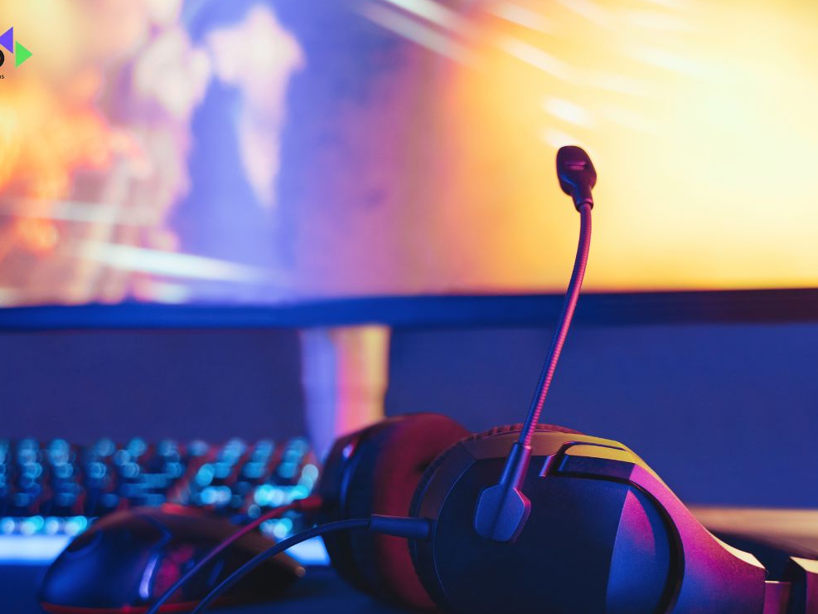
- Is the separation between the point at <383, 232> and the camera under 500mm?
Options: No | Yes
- No
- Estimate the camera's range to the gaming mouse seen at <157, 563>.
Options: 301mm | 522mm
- 522mm
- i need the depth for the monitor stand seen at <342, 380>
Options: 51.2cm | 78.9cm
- 78.9cm
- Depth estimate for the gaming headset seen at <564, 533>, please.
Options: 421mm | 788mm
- 421mm
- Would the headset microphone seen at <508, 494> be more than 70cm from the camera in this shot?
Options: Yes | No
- No
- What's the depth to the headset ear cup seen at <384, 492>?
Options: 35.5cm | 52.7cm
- 52.7cm
